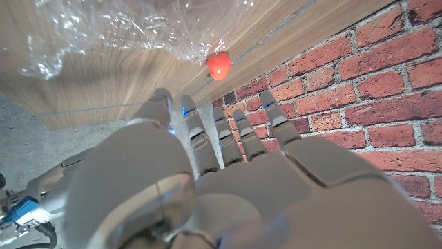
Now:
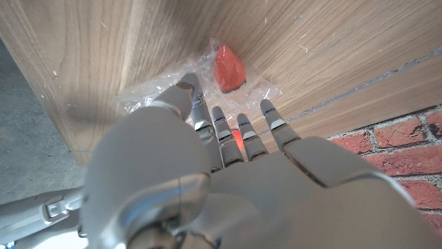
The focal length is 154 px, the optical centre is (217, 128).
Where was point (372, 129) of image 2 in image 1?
[354, 29]
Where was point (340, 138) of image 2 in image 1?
[322, 46]
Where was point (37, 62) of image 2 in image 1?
out of view
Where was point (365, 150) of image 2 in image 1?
[345, 53]
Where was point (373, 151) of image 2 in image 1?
[352, 52]
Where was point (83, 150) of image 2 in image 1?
[50, 112]
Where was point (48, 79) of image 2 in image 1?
out of view
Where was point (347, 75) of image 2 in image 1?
out of view
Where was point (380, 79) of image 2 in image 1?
out of view
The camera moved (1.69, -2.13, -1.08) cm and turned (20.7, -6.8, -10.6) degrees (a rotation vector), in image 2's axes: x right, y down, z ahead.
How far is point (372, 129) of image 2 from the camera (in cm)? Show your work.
Match in image 1: (354, 29)
Lens distortion: small, but non-square pixels can throw off triangulation
Depth ~ 44.9 cm
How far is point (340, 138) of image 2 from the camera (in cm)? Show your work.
Match in image 1: (322, 46)
Lens distortion: small, but non-square pixels can throw off triangulation
Depth ~ 50.9 cm
